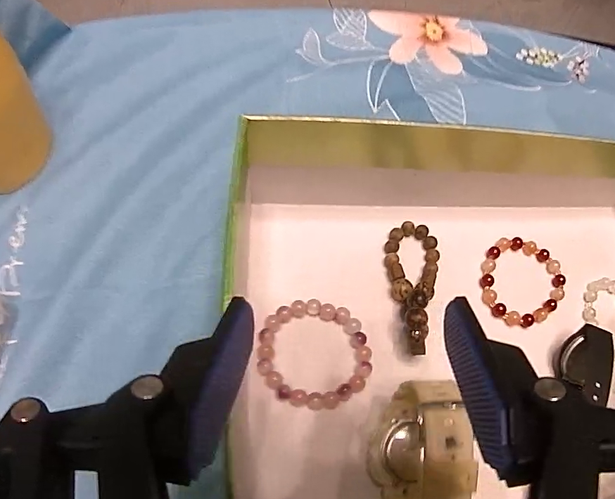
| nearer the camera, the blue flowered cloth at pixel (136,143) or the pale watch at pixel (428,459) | The pale watch |
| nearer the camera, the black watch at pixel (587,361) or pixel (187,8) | The black watch at pixel (587,361) |
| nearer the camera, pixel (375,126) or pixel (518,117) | Pixel (375,126) |
